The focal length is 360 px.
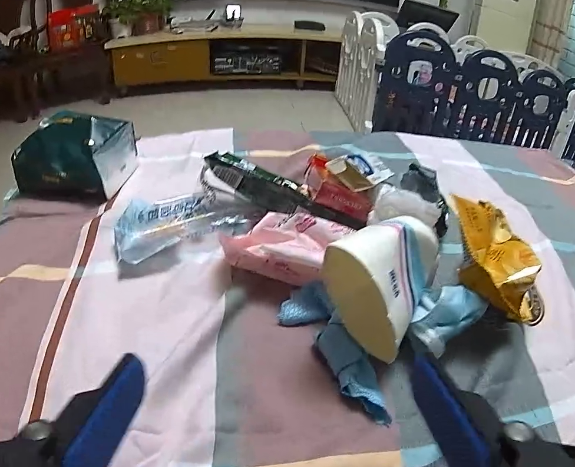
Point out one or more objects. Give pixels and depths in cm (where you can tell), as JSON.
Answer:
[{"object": "dark wrapper", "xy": [268, 184], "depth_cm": 35.5}, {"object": "yellow snack bag", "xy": [498, 258], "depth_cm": 26.2}, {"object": "dark green bag", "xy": [73, 157], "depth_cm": 36.2}, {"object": "white paper cup", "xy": [374, 287], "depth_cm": 20.2}, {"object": "striped tablecloth", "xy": [186, 352], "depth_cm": 24.5}, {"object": "clear blue-printed wrapper", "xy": [167, 226]}]

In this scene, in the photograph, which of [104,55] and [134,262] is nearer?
[134,262]

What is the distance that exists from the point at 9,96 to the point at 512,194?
3090mm

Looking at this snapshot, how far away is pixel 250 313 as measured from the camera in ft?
0.916

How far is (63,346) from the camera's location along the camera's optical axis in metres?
0.237

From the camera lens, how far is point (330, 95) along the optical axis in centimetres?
223.6

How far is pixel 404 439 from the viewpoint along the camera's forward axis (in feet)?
0.670

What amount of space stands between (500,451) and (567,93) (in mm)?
2169

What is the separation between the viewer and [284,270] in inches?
11.34

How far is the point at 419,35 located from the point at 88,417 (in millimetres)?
1640

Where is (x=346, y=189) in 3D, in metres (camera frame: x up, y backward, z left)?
(0.042, -0.343, -0.057)

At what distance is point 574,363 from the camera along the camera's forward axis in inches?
9.83

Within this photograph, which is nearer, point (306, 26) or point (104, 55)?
point (104, 55)

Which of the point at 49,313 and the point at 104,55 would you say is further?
the point at 104,55

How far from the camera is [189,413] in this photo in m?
0.209

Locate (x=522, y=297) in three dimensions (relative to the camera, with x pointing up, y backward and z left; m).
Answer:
(-0.049, -0.249, -0.193)

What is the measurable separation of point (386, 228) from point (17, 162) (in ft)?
1.462

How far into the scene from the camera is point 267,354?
9.96 inches
